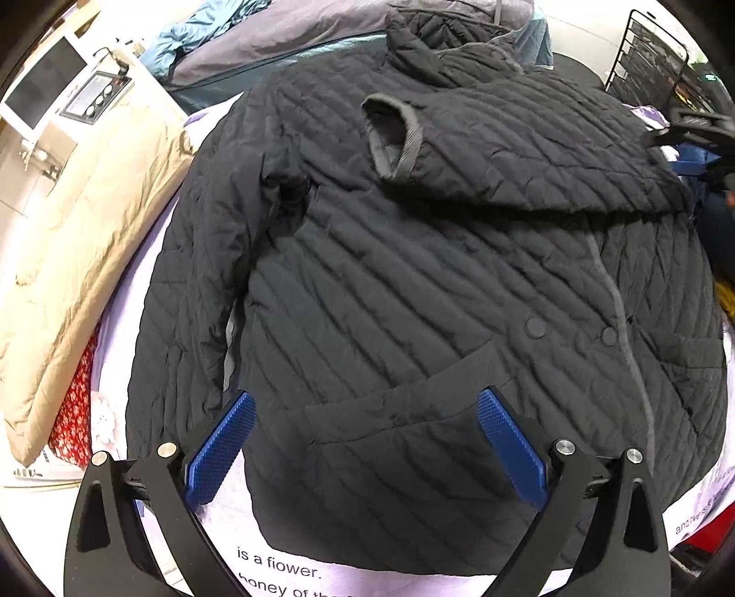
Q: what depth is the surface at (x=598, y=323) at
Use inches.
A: 6.2 in
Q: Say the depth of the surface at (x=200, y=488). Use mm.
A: 58 mm
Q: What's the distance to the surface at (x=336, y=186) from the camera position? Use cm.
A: 21.9 cm
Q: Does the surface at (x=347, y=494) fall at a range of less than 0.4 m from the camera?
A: Yes
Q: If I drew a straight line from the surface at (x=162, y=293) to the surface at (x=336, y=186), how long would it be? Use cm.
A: 21.8 cm
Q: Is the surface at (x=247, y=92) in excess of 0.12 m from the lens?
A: Yes
